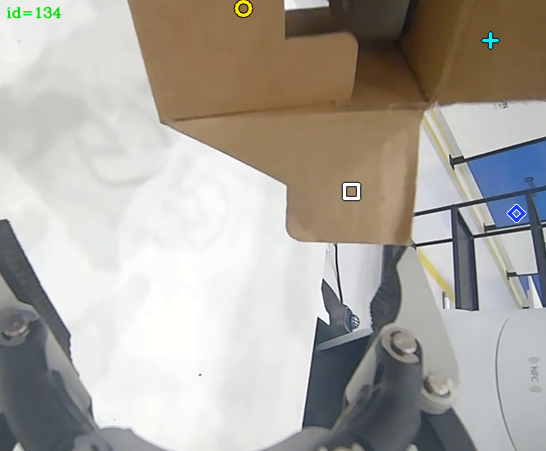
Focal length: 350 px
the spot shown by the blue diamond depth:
324.7 centimeters.
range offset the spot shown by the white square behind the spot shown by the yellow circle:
2.7 centimeters.
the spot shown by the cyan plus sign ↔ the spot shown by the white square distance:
4.9 centimeters.
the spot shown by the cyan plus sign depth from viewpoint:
8.1 centimeters.
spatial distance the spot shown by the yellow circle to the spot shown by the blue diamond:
379.1 centimeters.
